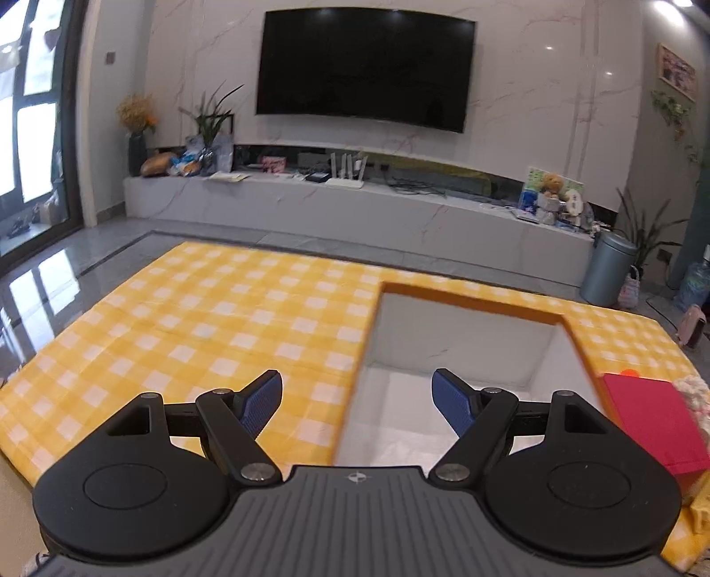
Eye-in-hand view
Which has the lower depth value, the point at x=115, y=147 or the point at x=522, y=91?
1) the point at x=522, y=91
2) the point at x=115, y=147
1
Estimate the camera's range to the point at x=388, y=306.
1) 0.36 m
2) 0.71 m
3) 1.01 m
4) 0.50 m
1
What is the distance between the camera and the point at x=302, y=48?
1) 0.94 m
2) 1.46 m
2
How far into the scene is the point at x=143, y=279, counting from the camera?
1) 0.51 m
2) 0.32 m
1
